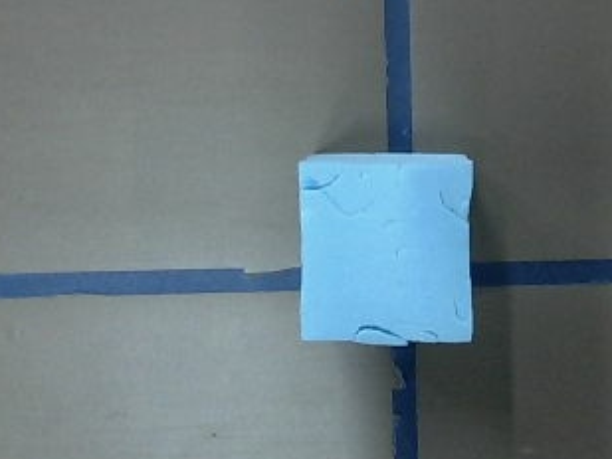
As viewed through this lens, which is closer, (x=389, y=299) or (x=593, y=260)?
(x=389, y=299)

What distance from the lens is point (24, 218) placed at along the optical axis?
384mm

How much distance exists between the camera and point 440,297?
1.014 feet

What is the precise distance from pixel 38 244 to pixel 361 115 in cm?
14.1

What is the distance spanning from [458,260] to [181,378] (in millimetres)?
139

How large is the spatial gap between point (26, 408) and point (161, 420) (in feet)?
0.184

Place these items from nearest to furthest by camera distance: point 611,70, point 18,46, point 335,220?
point 335,220 → point 611,70 → point 18,46

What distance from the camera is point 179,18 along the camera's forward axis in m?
0.366

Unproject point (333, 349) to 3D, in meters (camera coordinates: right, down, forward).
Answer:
(0.012, 0.049, 0.378)

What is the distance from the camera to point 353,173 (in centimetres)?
30.8

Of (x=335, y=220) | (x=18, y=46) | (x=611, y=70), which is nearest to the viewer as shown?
(x=335, y=220)

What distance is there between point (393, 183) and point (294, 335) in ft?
0.325

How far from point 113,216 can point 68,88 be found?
54mm

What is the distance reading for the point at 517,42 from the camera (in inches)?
13.88

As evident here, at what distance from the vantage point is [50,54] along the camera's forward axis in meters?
0.373

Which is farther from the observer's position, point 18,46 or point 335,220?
point 18,46

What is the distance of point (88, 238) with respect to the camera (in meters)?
0.382

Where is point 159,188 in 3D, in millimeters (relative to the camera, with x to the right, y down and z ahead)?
(-58, -16, 376)

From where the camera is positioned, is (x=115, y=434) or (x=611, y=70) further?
(x=115, y=434)

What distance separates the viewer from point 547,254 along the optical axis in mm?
363

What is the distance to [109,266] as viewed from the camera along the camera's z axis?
38.3cm

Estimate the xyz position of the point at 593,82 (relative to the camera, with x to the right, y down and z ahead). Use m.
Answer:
(0.113, -0.058, 0.352)

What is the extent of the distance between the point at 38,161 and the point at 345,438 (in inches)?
6.61
